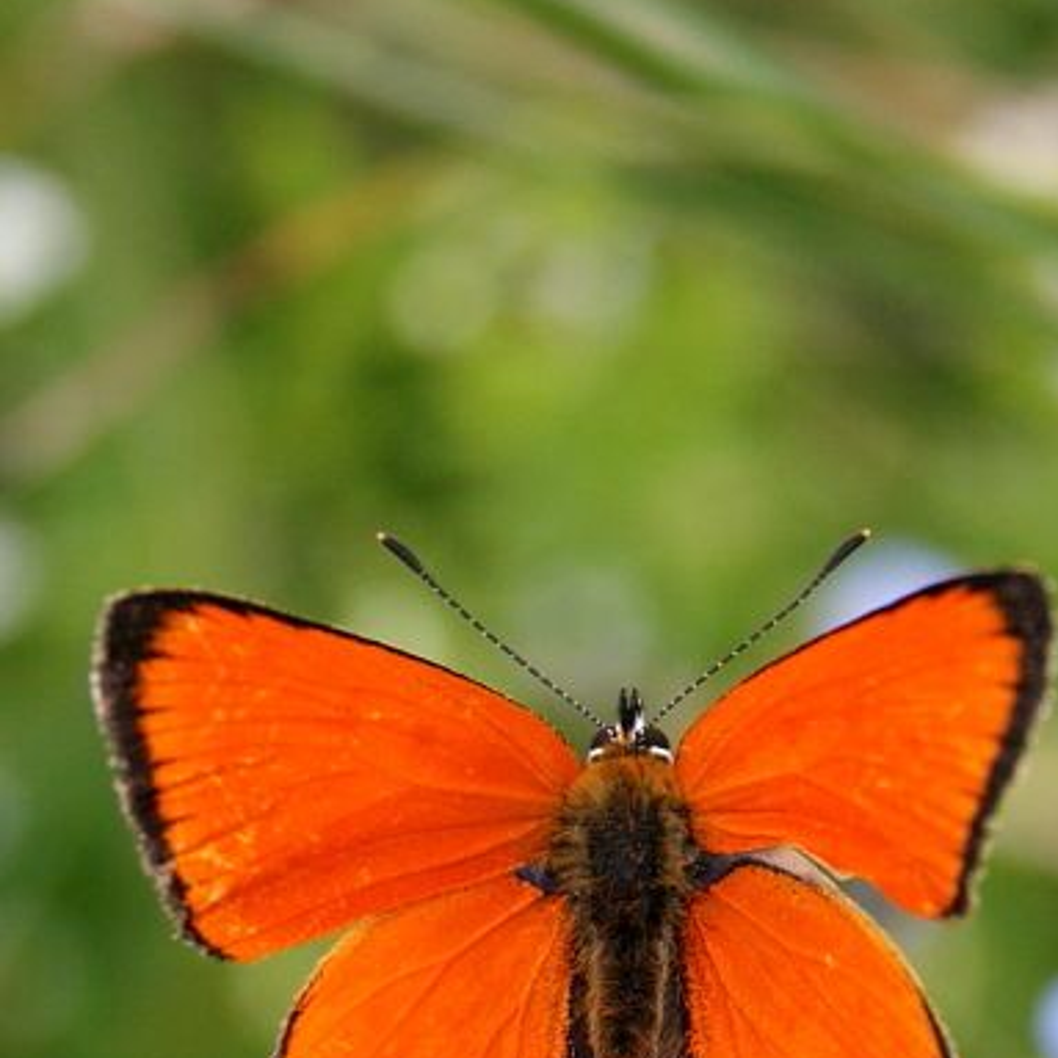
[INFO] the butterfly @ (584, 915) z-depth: 148 mm
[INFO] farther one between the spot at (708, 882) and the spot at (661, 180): the spot at (661, 180)
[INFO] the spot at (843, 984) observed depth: 140 mm
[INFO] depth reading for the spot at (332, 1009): 141 mm
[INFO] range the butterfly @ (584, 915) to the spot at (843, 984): 12 mm
